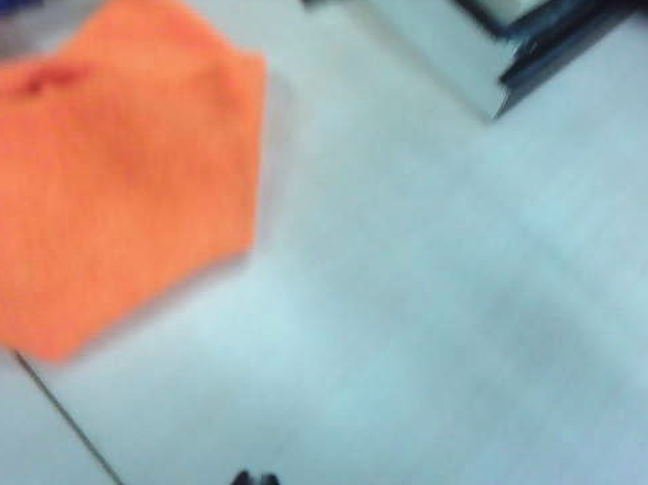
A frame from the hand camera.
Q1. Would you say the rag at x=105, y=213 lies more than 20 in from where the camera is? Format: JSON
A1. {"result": false}

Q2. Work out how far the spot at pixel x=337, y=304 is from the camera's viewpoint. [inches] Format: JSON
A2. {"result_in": 13.2}

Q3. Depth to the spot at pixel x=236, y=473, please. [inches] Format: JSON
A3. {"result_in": 11.2}

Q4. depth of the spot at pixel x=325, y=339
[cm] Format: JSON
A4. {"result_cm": 32.6}

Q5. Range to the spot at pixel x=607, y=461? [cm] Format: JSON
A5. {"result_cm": 34.1}

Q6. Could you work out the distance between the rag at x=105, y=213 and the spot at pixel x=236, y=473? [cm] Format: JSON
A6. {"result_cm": 13.9}

